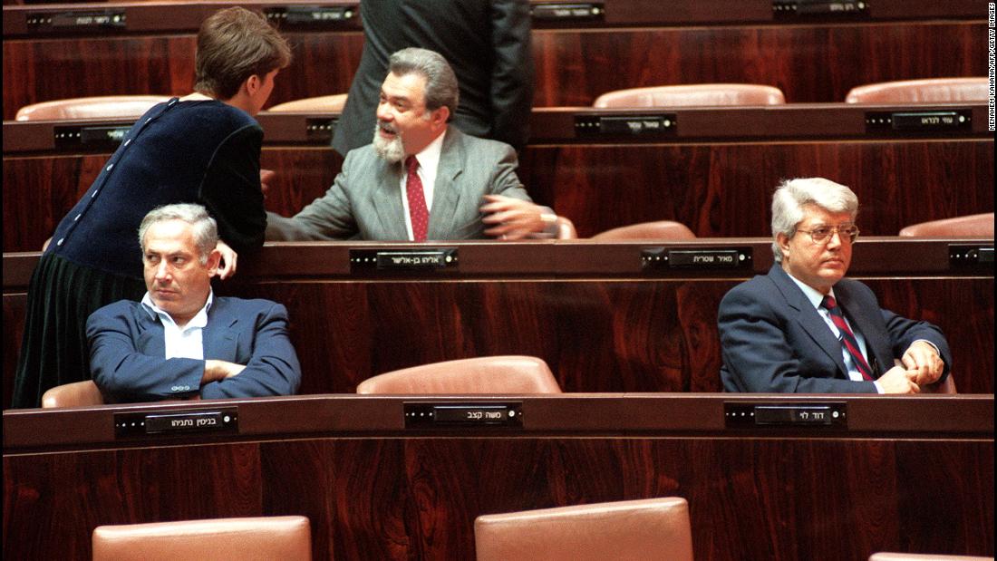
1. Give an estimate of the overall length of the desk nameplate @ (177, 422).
0.25 m
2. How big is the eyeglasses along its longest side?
0.14 m
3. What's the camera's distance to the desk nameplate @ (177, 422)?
4.11 m
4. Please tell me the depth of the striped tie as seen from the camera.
4.61 m
